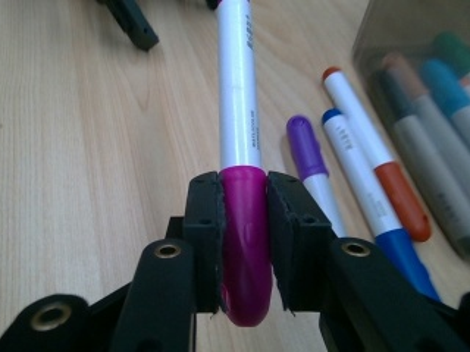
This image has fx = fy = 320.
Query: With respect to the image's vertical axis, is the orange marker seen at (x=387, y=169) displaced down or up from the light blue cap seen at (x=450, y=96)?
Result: down
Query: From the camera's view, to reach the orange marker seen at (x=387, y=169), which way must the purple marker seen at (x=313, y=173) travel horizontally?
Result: right
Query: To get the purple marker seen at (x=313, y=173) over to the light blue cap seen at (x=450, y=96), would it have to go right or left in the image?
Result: right
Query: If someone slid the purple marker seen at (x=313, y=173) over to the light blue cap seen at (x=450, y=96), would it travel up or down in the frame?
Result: up
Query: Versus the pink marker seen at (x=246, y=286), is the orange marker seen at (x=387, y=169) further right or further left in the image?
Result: right
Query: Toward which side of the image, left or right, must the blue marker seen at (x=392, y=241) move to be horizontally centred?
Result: left
